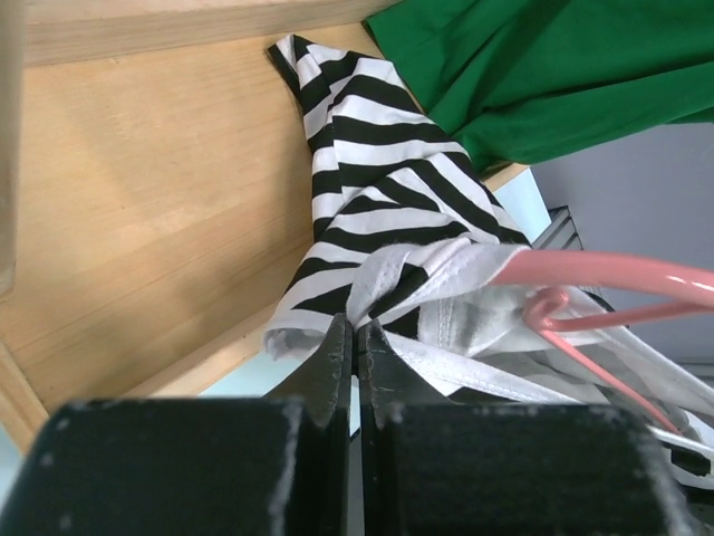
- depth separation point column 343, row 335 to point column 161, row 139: 7.6 inches
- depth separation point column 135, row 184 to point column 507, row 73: 5.4 inches
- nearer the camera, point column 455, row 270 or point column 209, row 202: point column 455, row 270
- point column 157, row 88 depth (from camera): 12.4 inches
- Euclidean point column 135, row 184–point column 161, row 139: 1.6 inches
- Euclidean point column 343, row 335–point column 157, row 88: 11.3 inches
